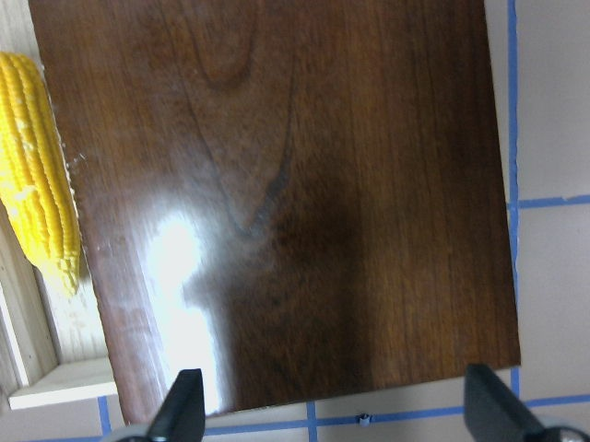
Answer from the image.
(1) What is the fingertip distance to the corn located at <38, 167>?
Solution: 10.2 inches
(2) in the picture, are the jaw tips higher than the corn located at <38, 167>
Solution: no
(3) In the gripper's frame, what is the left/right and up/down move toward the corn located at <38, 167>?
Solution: left: 7.7 inches, up: 3.2 inches
